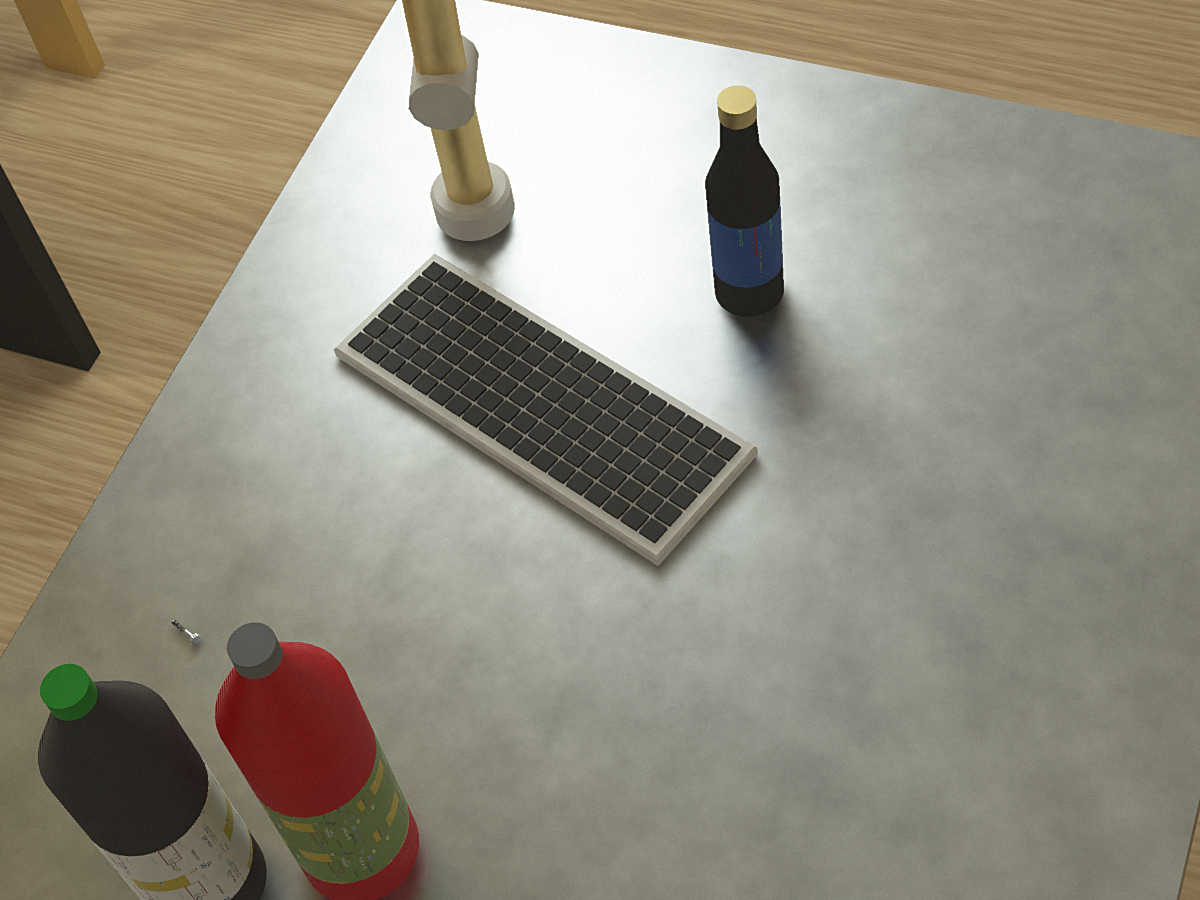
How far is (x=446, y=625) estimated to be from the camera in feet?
4.91

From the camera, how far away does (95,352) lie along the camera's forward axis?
2719mm

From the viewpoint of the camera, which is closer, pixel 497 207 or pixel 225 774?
pixel 225 774

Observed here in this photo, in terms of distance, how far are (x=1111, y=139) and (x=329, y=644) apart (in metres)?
0.82

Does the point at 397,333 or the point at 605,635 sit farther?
the point at 397,333

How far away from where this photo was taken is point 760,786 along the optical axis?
4.574 ft

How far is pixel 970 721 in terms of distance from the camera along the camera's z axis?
140.5 centimetres

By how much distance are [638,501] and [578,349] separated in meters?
0.16

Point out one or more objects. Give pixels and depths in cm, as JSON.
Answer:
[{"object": "keyboard", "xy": [548, 407], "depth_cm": 158.4}]

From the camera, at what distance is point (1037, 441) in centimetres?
153.5

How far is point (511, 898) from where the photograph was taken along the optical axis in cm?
136.6

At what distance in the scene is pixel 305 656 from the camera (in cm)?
118.7

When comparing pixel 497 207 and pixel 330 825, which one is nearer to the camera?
pixel 330 825

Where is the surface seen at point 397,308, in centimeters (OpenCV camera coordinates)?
(-17.6, -12.3, 166.1)

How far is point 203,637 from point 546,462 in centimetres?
30.6

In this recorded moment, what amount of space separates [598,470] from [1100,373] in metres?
0.42

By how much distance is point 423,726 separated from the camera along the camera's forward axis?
1451 mm

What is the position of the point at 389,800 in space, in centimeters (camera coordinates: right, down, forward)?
(-14.4, 23.9, 130.8)
